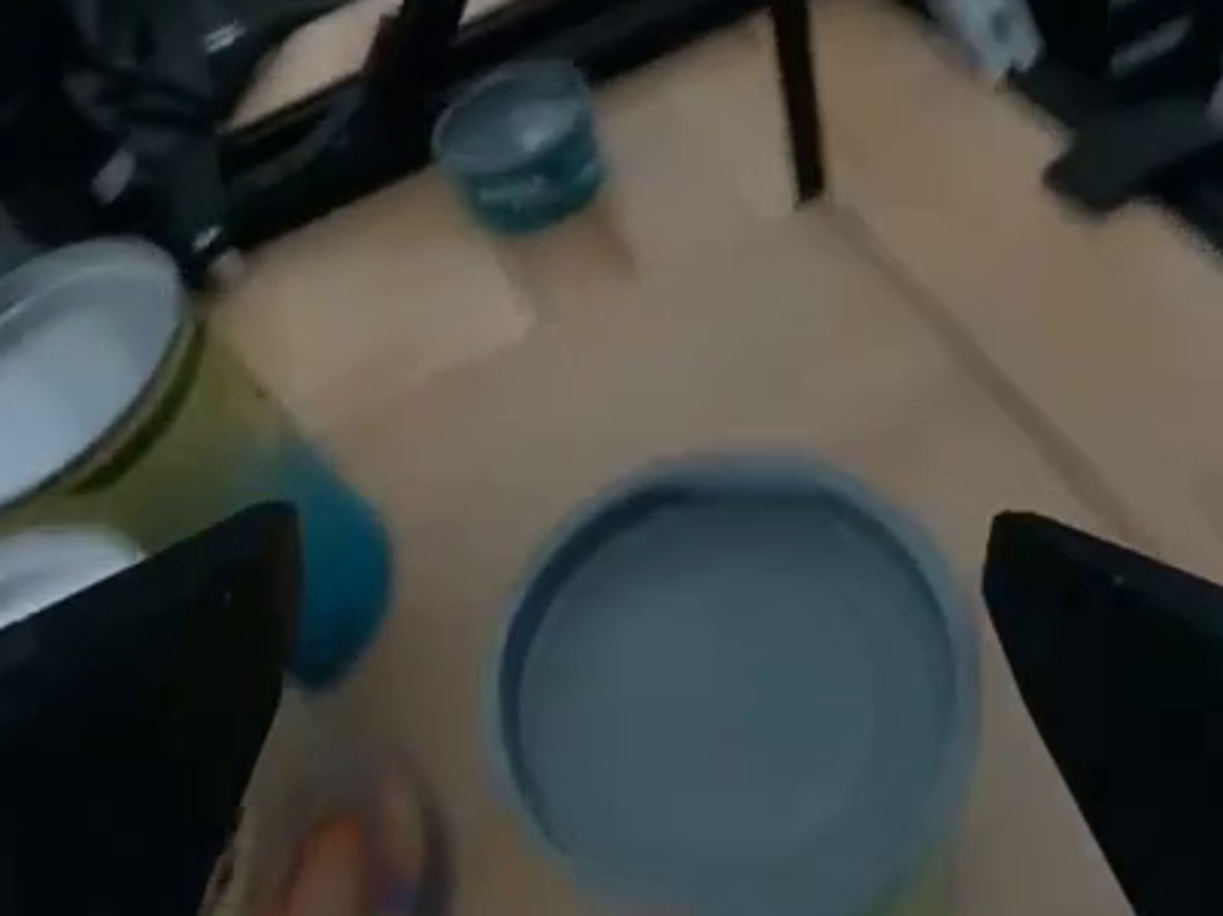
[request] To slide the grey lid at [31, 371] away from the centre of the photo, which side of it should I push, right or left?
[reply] Right
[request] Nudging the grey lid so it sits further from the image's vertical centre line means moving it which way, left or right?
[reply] Left
